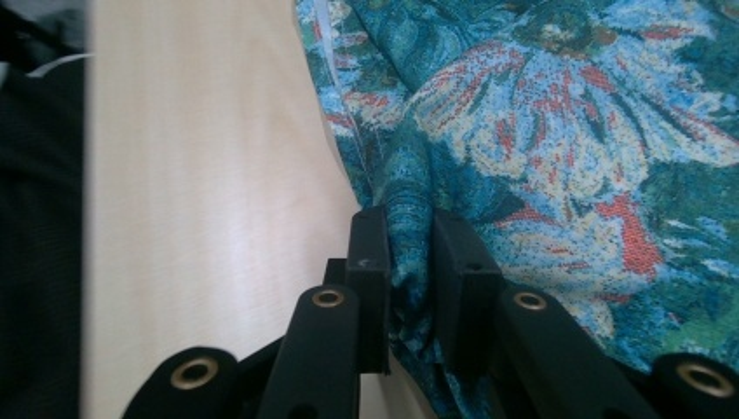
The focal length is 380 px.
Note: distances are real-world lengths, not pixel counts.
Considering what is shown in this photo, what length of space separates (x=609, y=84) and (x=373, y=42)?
0.083 meters

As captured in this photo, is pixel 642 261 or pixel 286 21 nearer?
pixel 642 261

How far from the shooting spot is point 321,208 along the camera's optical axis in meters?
0.141

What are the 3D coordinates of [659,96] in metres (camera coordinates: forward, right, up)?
(0.100, 0.078, 0.030)

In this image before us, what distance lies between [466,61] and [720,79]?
0.215 ft

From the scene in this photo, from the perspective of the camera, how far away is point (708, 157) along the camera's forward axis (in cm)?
9.2

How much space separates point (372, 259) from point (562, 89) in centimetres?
7.1

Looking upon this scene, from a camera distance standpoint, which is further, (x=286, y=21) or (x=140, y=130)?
(x=286, y=21)

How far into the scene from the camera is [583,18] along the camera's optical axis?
12.1 centimetres

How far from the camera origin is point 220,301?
0.129 metres

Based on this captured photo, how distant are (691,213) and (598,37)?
0.060 meters

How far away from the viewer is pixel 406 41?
13.9cm

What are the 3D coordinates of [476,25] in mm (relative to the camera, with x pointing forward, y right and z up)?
(138, 40, 68)

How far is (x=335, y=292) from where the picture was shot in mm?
71

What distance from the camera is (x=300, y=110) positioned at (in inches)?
6.17

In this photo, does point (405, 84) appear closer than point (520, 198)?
No

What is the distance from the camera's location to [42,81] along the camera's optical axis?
0.242m

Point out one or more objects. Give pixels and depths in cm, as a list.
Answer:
- cloth (556, 131): 9.7 cm
